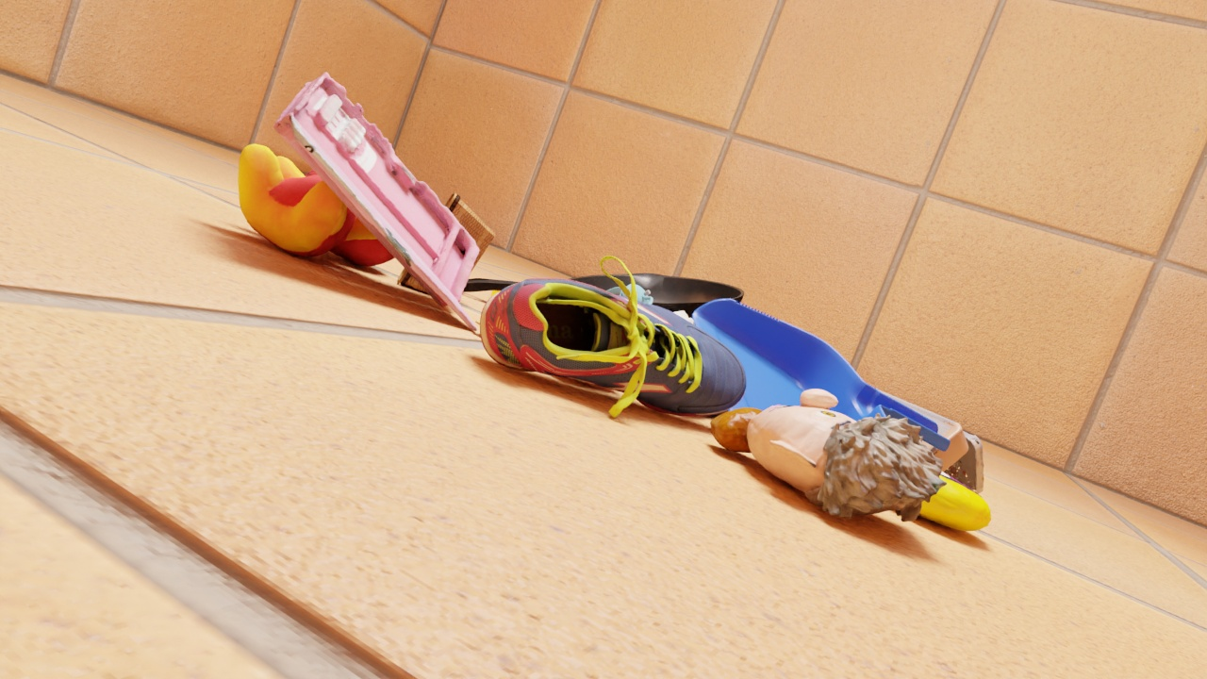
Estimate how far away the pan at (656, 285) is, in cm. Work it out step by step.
Edges: (466, 287), (742, 299)
Physical size ≈ 34.6 cm
Size in pixels = √((742 − 466)² + (299 − 287)²) = 276 px
Focal length ≈ 870 px
Depth = focal length × physical size / size in pixels = 870 × 34.6 / 276 = 109.1 cm
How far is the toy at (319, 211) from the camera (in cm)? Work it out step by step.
Edges: (240, 154), (390, 259)
Physical size ≈ 19.1 cm
Size in pixels = √((390 − 240)² + (259 − 154)²) = 183 px
Depth = focal length × physical size / size in pixels = 870 × 19.1 / 183 = 90.8 cm
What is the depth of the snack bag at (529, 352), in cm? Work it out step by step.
Edges: (479, 320), (603, 374)
Physical size ≈ 11.9 cm
Size in pixels = √((603 − 479)² + (374 − 320)²) = 135 px
Depth = focal length × physical size / size in pixels = 870 × 11.9 / 135 = 76.7 cm
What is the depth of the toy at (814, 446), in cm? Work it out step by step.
Edges: (720, 415), (937, 491)
Physical size ≈ 16.0 cm
Size in pixels = √((937 − 720)² + (491 − 415)²) = 230 px
Depth = focal length × physical size / size in pixels = 870 × 16.0 / 230 = 60.5 cm
